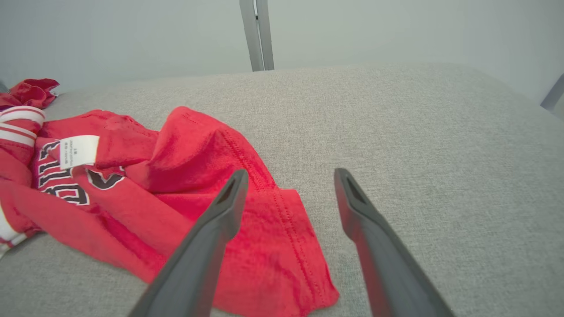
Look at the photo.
Distance between pixel <109, 97> and pixel <40, 120> please
Use metres.
0.133 m

Depth ordering question: pixel <324, 214> in front of pixel <109, 97> relative to the camera?
Yep

Find which of pixel <56, 217> and pixel <40, 120> lies farther from the camera.
Pixel <40, 120>

So how far away from us is pixel <462, 270> in this picture? Use metres.
0.144 m

If I'm looking through this camera, how far away is pixel <325, 188>? Use metres.
0.192 m

What's the depth to pixel <520, 225>? Use metres.
0.161 m

